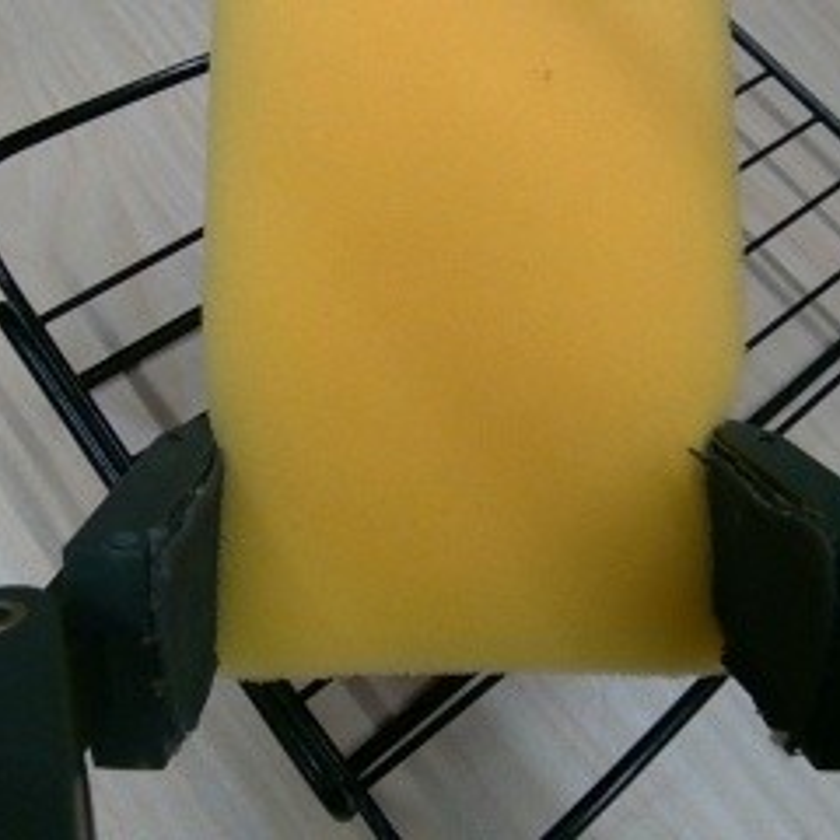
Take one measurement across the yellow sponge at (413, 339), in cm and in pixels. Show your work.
Real size ≈ 6.6 cm
Opposite edges: (208, 339), (736, 339)
Size in the image = 736 - 208 = 528 px
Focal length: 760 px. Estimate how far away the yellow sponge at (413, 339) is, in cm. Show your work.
Distance from the camera = focal length · real size / size in the image = 760 · 6.6 / 528 = 9.5 cm
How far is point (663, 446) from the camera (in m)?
0.093
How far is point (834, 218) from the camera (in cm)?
23.4
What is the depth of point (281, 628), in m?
0.092
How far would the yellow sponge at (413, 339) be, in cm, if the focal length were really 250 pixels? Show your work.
Distance from the camera = focal length · real size / size in the image = 250 · 6.6 / 528 = 3.1 cm
